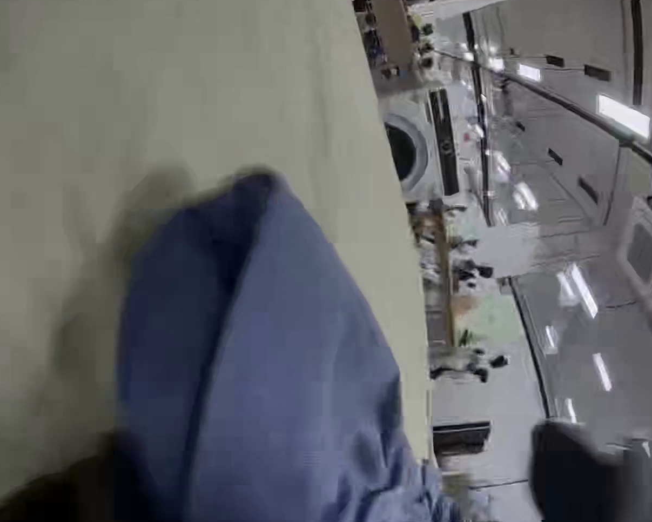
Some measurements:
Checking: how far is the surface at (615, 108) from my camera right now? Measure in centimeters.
Estimated at 240.5 cm.
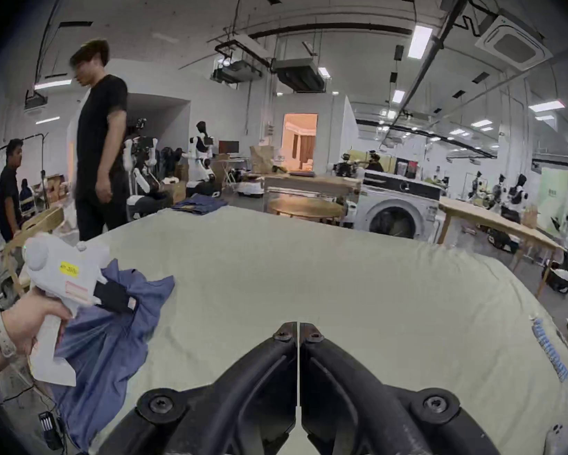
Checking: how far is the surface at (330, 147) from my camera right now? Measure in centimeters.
Estimated at 579.7 cm.
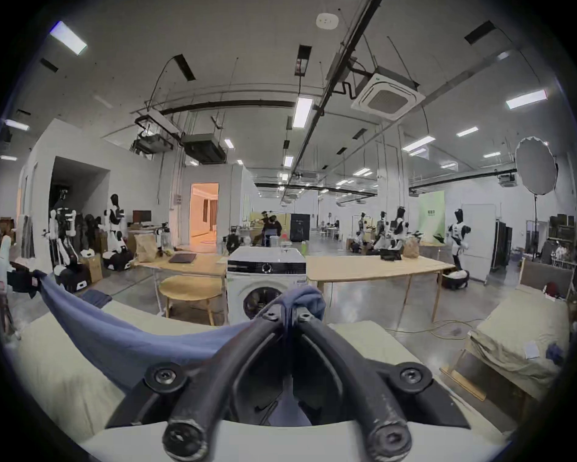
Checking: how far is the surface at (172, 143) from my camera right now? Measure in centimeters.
Estimated at 462.1 cm.
